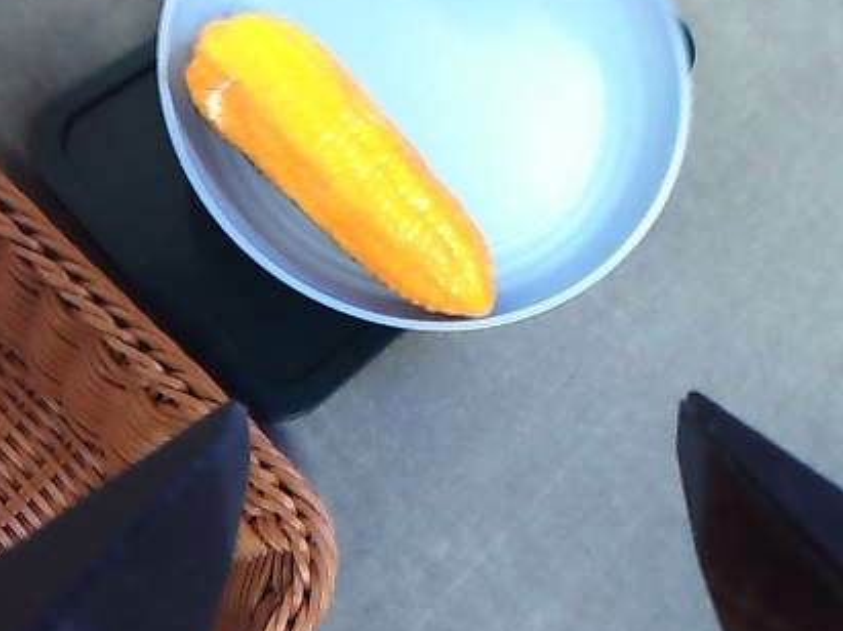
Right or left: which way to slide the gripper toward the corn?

Confirmed: left.

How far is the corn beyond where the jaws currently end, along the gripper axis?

Around 8.1 in to go.

